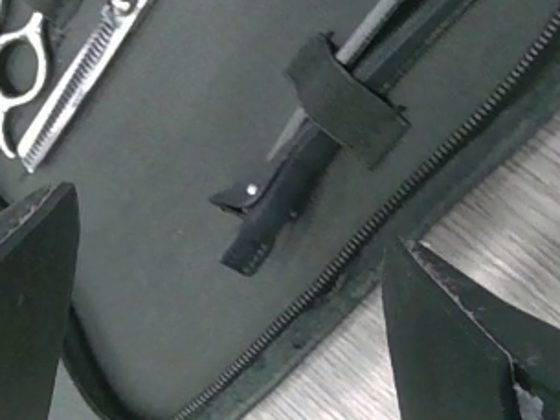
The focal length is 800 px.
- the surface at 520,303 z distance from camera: 23 centimetres
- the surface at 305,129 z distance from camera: 21 centimetres
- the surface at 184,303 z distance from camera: 25 centimetres
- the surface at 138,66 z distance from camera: 26 centimetres
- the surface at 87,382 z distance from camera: 26 centimetres
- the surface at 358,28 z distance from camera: 20 centimetres
